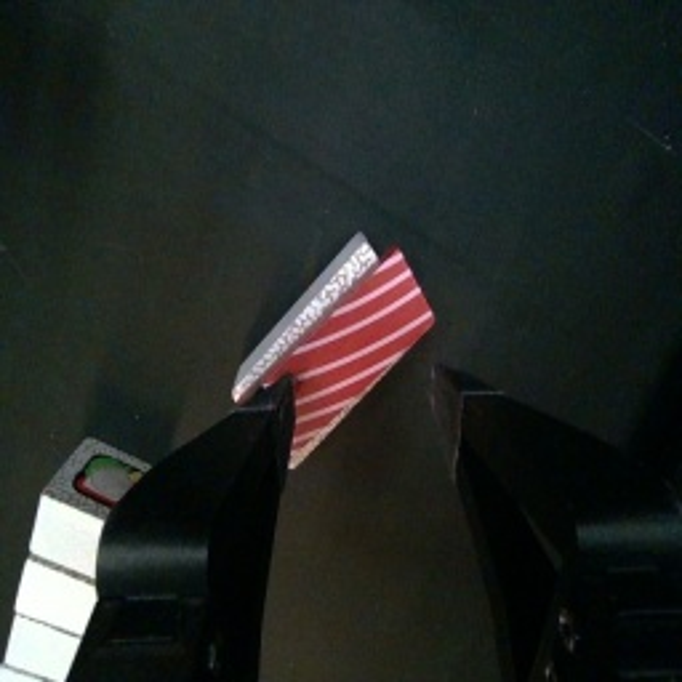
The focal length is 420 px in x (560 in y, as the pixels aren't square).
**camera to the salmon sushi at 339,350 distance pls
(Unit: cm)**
15.2 cm

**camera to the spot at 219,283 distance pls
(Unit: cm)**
16.9 cm

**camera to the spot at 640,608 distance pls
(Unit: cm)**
6.7 cm

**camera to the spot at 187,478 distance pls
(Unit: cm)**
8.4 cm

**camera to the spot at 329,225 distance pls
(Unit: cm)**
16.5 cm

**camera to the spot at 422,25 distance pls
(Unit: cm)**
15.1 cm

